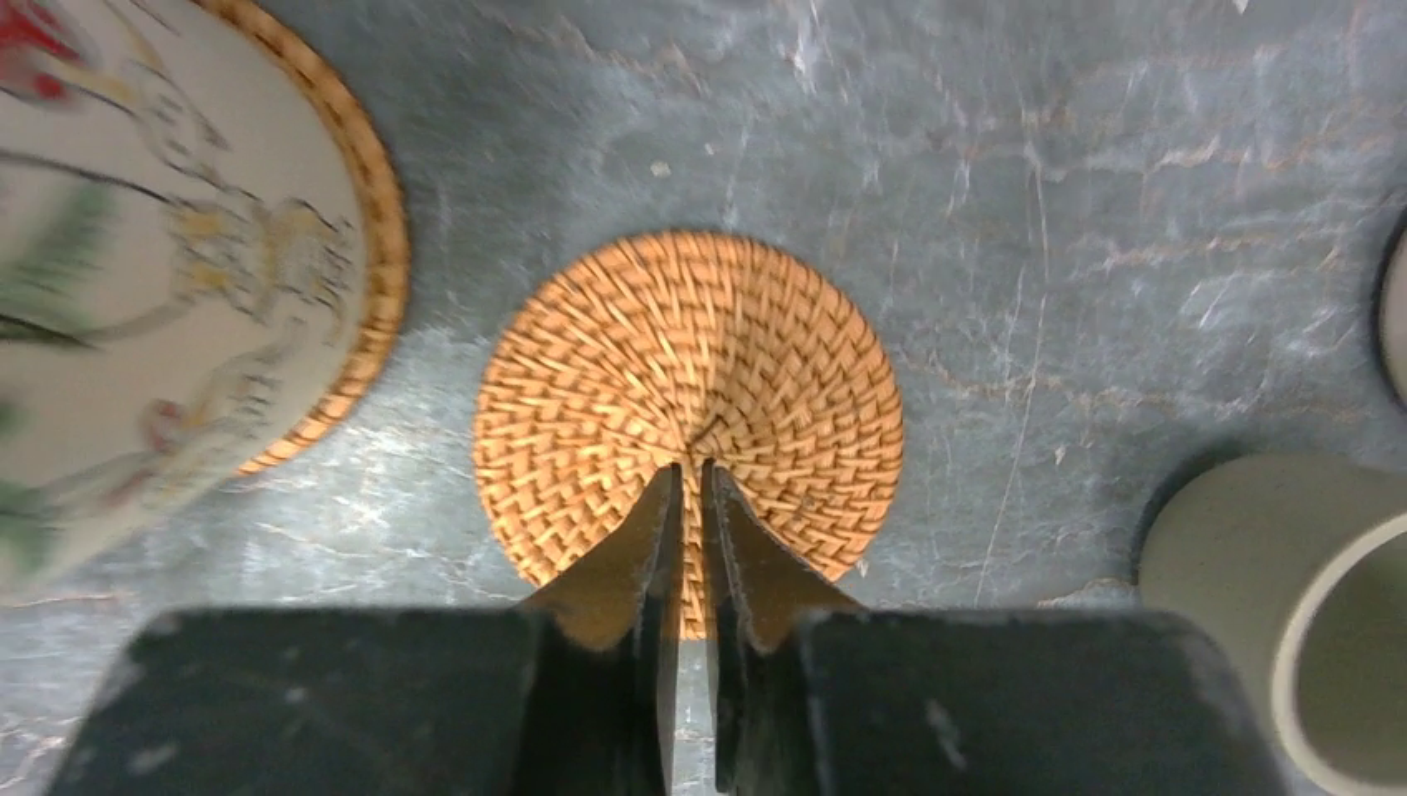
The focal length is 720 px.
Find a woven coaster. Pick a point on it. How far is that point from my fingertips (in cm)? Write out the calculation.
Where the fingertips would meet: at (692, 481), depth ≈ 15.0 cm
Woven coaster: at (686, 355), depth ≈ 16.4 cm
Forward = object depth − fingertip depth = 16.4 − 15.0 = 1.4 cm
Right of the fingertips ≈ -0.2 cm
Down from the fingertips ≈ -2.7 cm
Straight-line distance = √(forward² + right² + down²) = √(1.4² + (-0.2)² + (-2.7)²) = 3.0 cm
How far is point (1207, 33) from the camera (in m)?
0.163
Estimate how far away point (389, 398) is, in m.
0.164
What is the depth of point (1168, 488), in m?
0.186
